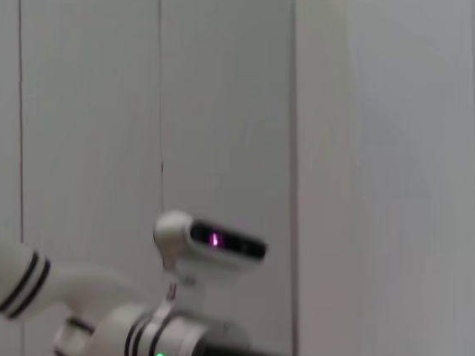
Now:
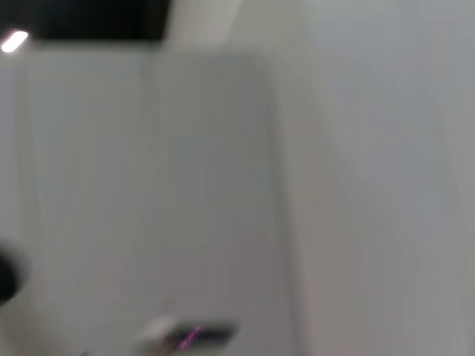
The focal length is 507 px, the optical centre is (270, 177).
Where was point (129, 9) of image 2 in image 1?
out of view
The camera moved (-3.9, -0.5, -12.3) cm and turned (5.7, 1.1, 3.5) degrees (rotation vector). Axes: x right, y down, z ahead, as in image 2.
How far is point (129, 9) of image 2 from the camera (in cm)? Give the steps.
Match in image 1: out of view, so can't triangulate
Estimated depth: about 391.7 cm
